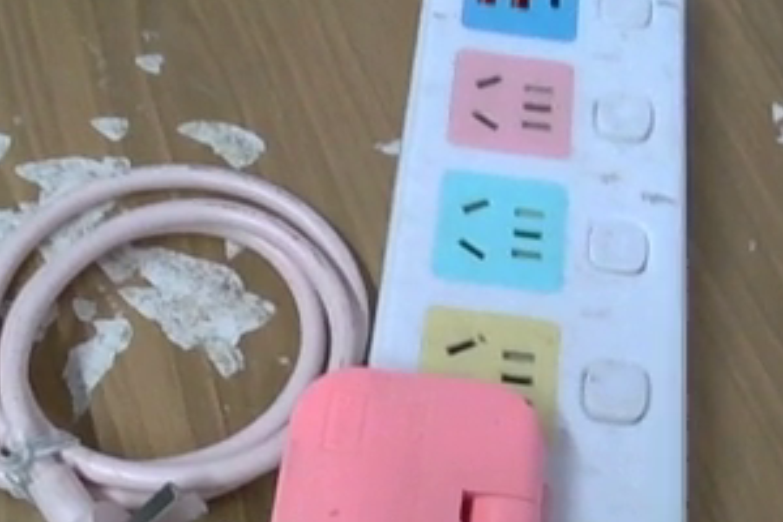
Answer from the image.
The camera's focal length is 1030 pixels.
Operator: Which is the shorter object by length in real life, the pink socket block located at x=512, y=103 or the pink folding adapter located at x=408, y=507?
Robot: the pink socket block
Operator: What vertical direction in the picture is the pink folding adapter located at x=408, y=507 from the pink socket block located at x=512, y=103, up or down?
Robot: down
